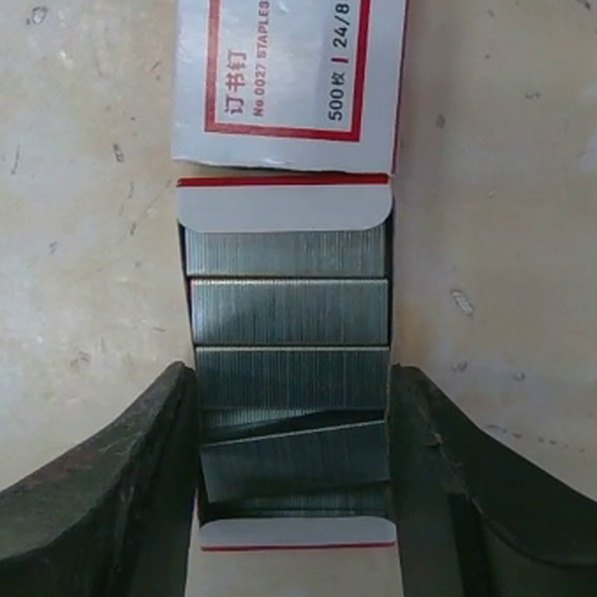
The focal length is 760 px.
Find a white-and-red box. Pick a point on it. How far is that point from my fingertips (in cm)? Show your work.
Where the fingertips would meet: at (302, 380), depth ≈ 14.9 cm
White-and-red box: at (287, 4), depth ≈ 12.7 cm
Forward = object depth - fingertip depth = 12.7 - 14.9 = -2.2 cm
Right of the fingertips ≈ -0.2 cm
Down from the fingertips ≈ -6.5 cm
Distance = √(forward² + right² + down²) = √((-2.2)² + (-0.2)² + (-6.5)²) = 6.9 cm
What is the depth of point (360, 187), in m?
0.133
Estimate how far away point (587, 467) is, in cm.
15.5
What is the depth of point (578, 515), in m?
0.076
